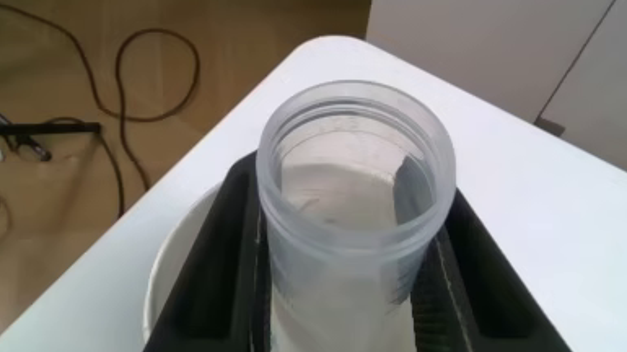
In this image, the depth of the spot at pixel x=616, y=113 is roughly 1029 mm.
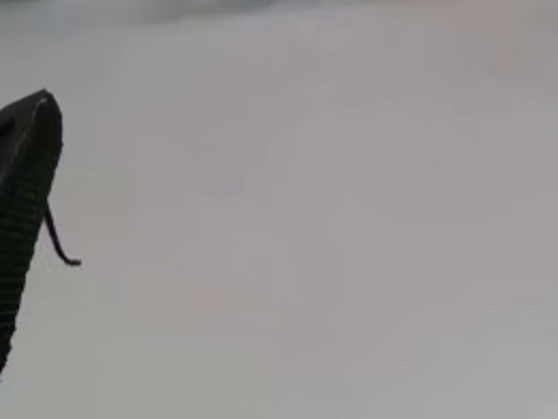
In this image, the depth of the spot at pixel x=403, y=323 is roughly 296 mm.
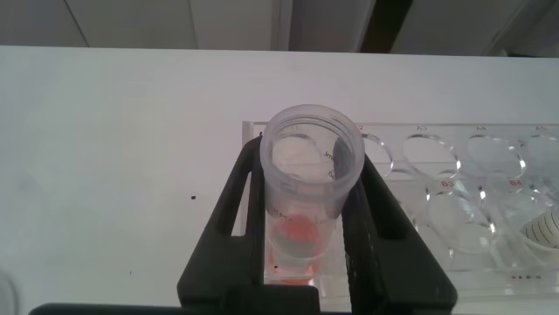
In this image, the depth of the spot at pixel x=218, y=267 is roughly 69 mm.
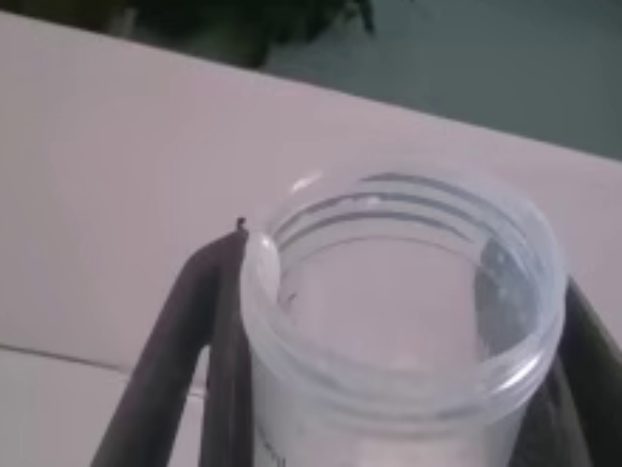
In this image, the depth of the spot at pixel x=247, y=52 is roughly 3526 mm.
